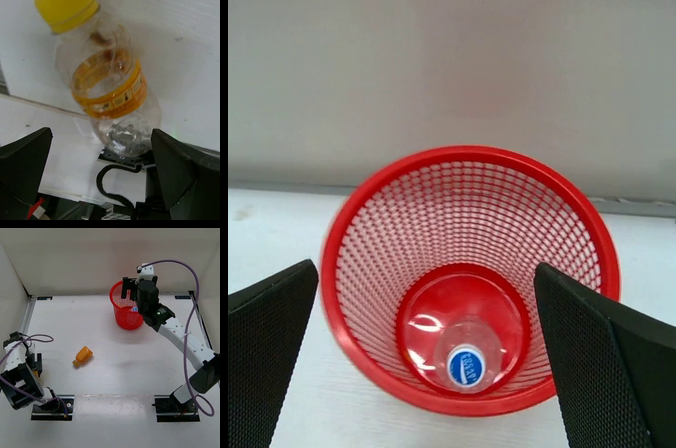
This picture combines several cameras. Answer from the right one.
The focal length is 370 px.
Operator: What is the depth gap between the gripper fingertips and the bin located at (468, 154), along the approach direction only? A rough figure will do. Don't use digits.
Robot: two hundred nineteen millimetres
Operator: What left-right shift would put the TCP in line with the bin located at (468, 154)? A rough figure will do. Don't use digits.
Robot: right thirty-four millimetres
